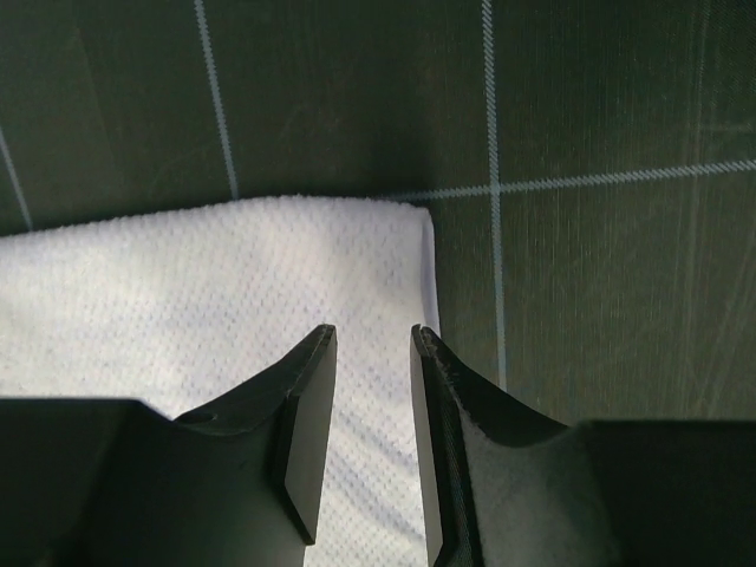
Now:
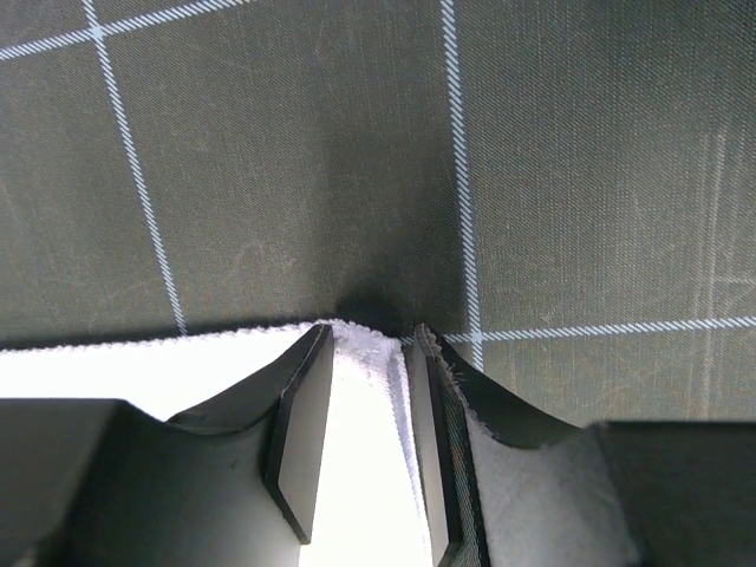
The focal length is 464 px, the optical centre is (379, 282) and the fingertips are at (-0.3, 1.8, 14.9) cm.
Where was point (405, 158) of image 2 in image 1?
[440, 24]
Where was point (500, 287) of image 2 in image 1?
[517, 141]
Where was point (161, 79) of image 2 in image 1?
out of view
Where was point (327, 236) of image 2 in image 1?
[369, 97]
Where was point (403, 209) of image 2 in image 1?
[435, 70]
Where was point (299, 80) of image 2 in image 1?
out of view
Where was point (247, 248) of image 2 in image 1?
[298, 110]
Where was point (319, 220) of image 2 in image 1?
[363, 83]
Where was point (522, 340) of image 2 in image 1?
[535, 192]
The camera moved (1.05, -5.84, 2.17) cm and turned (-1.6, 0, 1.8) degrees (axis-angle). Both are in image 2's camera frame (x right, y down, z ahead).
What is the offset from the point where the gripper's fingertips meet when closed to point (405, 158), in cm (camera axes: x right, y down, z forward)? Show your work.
Match in image 1: (440, 24)
Lens distortion: small
With the camera's turn undone = (440, 24) rotated by (1.6, 0, -1.8) degrees = (433, 5)
Parallax in y = 5 - 158 = -153 px
Pixels from centre = 5 - 282 = -277 px
Depth = (focal length * move down - pixels from centre * move ahead) / parallax = (464 * (-5.84) - (-277) * 2.17) / (-153) = (-2709.76 - (-601.09)) / (-153) = -2108.67 / (-153) = 13.8 cm
Right of the camera = (x - centre x) * depth / focal length = (405 - 379) * 13.8 / 464 = 0.8 cm
Down from the camera = (y - centre y) * depth / focal length = (158 - 282) * 13.8 / 464 = -3.7 cm
From the fingertips = (right, down, depth) - fingertips = (0.8, -3.7, 13.8) - (-0.3, 1.8, 14.9) = (1.1, -5.5, -1.1) cm
If I closed now, would that point be between the fingertips? no
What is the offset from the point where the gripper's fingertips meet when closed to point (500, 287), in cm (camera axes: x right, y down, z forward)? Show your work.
Match in image 1: (517, 141)
Lens distortion: small
With the camera's turn undone = (517, 141) rotated by (1.6, 0, -1.8) degrees = (514, 122)
Parallax in y = 122 - 287 = -165 px
Pixels from centre = 122 - 282 = -160 px
Depth = (focal length * move down - pixels from centre * move ahead) / parallax = (464 * (-5.84) - (-160) * 2.17) / (-165) = (-2709.76 - (-347.2)) / (-165) = -2362.56 / (-165) = 14.3 cm
Right of the camera = (x - centre x) * depth / focal length = (500 - 379) * 14.3 / 464 = 3.7 cm
Down from the camera = (y - centre y) * depth / focal length = (287 - 282) * 14.3 / 464 = 0.2 cm
From the fingertips = (right, down, depth) - fingertips = (3.7, 0.2, 14.3) - (-0.3, 1.8, 14.9) = (4.0, -1.6, -0.6) cm
If I closed now, would that point be between the fingertips? maybe
